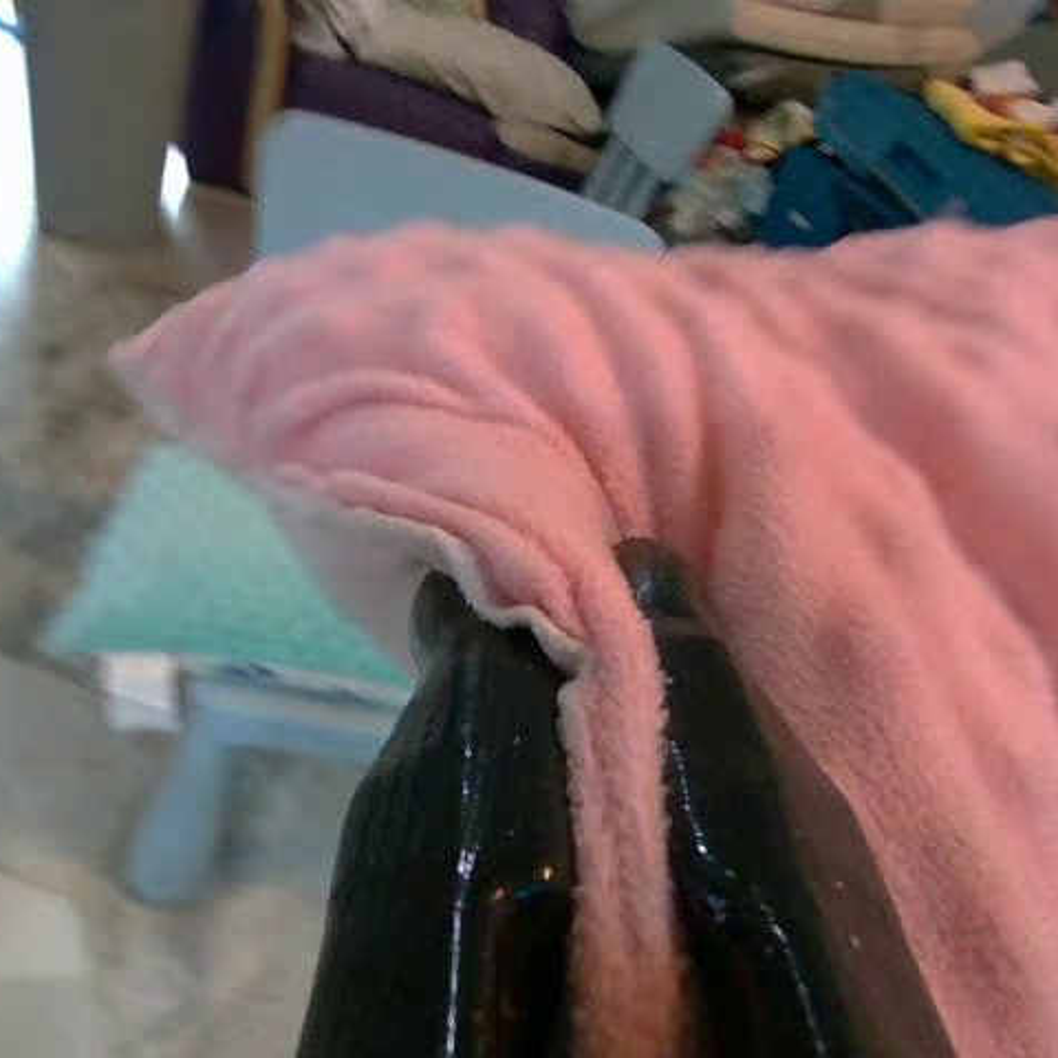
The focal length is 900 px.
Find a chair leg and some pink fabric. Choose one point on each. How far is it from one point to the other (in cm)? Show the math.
Chair leg: at (175, 847), depth ~ 83.2 cm
Pink fabric: at (915, 446), depth ~ 12.5 cm
Offset in the image plane ~ 47.8 cm
Depth offset = 83.2 - 12.5 = 70.7 cm
Distance = sqrt(offset in the image plane**2 + depth offset**2) = sqrt(47.8**2 + 70.7**2) = 85.3 cm
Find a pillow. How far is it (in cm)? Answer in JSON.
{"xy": [195, 574], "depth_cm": 69.3}
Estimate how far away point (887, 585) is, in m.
0.100
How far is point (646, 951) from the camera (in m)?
0.057
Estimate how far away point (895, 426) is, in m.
0.128
